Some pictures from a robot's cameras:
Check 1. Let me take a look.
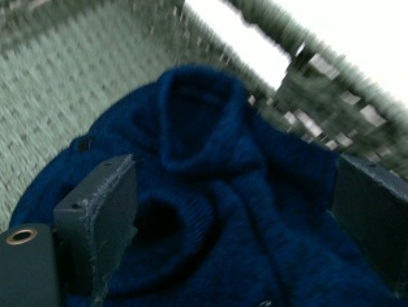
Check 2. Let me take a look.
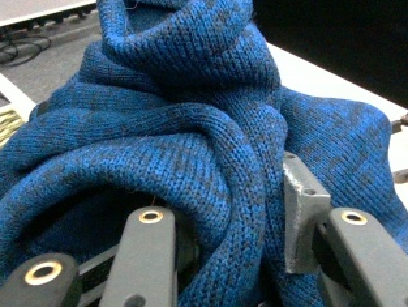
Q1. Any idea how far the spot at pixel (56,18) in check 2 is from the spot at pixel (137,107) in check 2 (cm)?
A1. Roughly 214.2 cm.

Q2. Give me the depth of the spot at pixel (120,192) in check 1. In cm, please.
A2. Depth: 8.5 cm.

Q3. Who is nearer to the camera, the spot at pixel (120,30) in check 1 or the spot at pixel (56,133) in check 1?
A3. That would be the spot at pixel (56,133) in check 1.

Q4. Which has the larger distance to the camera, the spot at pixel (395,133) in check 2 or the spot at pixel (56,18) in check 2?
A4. It would be the spot at pixel (56,18) in check 2.

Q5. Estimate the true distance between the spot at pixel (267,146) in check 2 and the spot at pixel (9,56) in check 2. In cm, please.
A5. I get 187.2 cm.

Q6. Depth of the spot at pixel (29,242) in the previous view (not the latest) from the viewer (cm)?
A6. Close to 6.1 cm.

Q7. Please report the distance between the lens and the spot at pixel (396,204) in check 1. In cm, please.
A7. Estimated at 7.0 cm.

